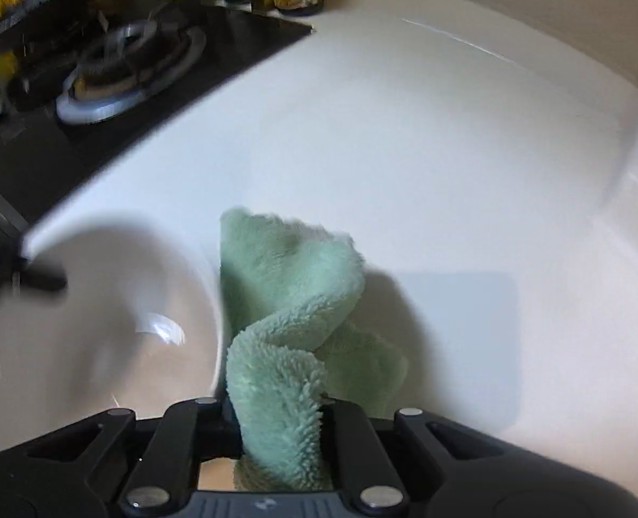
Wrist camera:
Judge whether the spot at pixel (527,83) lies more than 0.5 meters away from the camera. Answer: No
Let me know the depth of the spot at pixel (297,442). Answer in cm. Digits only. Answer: 9
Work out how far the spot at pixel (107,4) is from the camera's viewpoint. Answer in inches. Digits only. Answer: 24
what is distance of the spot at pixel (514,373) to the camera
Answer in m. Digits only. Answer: 0.20
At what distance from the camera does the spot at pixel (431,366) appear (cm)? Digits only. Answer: 21
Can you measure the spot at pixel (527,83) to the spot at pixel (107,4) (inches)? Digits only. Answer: 30
